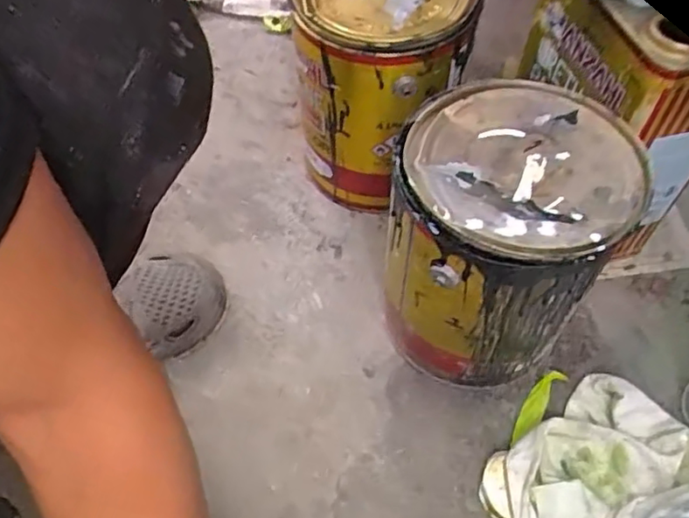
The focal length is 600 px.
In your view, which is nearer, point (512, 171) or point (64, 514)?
point (64, 514)

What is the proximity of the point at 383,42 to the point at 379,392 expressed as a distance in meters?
0.288

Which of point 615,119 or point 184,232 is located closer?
point 615,119

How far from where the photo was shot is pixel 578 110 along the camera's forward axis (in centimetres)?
41.0

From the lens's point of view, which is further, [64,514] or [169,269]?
[169,269]

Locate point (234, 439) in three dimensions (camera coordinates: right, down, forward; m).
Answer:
(-0.091, 0.150, 0.503)

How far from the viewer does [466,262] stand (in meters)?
0.364

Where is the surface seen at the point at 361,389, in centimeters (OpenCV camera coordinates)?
(1.5, 11.4, 52.7)

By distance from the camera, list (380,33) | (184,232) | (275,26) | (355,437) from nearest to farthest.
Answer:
(380,33)
(355,437)
(184,232)
(275,26)

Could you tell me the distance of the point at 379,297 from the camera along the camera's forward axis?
0.561 metres

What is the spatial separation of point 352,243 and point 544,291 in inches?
10.15

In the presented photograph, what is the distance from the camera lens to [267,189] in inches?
25.27

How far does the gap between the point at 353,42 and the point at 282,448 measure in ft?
1.078

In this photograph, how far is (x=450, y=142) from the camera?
0.404m

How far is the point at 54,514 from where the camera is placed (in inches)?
10.38

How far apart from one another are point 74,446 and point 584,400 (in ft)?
1.336

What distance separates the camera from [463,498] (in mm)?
473

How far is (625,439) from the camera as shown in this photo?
18.71 inches

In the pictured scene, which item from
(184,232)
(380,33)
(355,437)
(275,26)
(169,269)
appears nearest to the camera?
(380,33)

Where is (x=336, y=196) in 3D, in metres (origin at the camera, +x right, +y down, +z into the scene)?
(-0.009, -0.064, 0.623)

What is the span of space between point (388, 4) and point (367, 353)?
294 millimetres

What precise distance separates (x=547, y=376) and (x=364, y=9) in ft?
1.104

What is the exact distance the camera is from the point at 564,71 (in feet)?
1.559
